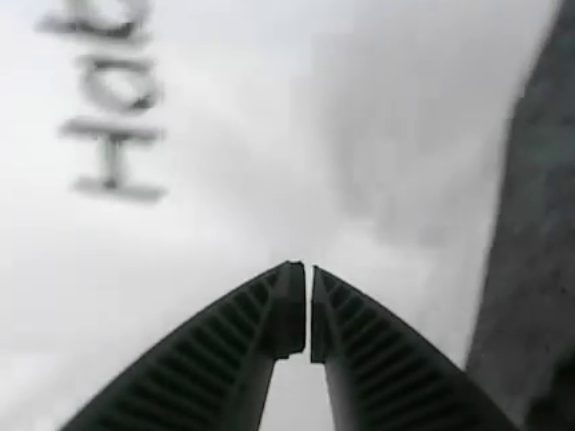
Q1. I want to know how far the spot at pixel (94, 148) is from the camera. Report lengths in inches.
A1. 6

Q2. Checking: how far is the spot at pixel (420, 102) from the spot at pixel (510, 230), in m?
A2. 0.04

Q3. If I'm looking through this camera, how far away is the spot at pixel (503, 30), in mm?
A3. 124

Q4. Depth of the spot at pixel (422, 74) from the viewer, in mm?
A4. 132

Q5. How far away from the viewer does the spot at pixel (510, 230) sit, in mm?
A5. 147

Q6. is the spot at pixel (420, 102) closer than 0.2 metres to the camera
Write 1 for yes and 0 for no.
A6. 1

